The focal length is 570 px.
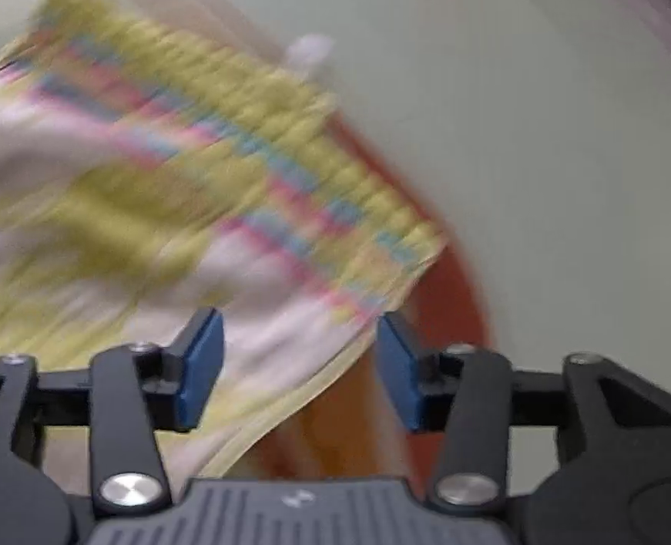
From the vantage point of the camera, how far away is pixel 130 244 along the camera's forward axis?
243 mm

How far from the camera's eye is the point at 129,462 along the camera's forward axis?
6.6cm

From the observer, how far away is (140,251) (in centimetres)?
24.5

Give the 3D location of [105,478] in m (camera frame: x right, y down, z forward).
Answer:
(-0.027, 0.025, 0.063)

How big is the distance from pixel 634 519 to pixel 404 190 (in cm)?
26.5

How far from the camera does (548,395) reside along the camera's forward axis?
0.09 m

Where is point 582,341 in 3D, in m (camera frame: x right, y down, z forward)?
(0.133, 0.039, 0.291)

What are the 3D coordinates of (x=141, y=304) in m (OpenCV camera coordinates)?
(-0.083, 0.015, 0.240)

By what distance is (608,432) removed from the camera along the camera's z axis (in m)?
0.07

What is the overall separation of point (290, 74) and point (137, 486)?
1.005ft

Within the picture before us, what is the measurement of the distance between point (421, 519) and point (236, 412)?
0.18 metres

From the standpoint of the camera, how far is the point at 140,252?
0.24 m

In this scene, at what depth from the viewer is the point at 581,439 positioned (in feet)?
0.24

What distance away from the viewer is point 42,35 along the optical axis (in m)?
0.27

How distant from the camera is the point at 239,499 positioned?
0.198ft

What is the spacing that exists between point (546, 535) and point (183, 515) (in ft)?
0.12

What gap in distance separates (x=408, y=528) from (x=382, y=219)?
0.24 m
